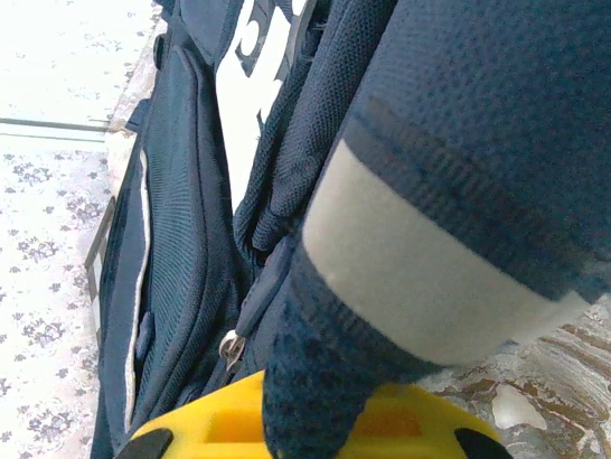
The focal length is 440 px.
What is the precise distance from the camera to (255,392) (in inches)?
3.00

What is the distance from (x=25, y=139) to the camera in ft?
2.126

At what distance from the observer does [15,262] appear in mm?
592

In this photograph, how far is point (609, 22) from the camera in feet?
0.139

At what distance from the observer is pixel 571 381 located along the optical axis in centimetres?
15.9

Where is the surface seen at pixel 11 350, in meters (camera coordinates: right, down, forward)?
(-0.374, 0.154, 0.558)

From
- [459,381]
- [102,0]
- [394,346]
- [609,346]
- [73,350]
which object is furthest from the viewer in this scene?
[73,350]

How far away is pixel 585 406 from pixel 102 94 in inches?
26.58

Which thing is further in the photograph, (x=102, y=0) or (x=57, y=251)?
(x=57, y=251)

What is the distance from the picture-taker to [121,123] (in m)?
0.595

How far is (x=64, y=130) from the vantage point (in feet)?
2.194

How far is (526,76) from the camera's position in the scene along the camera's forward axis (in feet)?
0.148

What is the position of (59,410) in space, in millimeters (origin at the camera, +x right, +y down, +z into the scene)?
(-317, 233, 568)

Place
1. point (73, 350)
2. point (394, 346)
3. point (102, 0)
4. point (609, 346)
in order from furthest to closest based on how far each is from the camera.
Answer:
point (73, 350)
point (102, 0)
point (609, 346)
point (394, 346)

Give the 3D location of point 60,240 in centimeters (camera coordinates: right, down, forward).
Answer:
(-35.5, 1.5, 63.4)

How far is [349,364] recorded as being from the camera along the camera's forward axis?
0.055 meters

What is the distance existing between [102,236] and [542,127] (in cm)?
55.1

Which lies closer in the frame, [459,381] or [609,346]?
[609,346]

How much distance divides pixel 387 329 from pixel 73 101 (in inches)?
27.74

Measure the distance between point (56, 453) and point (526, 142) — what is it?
672 mm

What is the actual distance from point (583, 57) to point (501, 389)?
0.170m

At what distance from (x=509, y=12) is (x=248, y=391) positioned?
0.068 metres

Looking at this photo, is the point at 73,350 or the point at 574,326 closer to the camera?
the point at 574,326
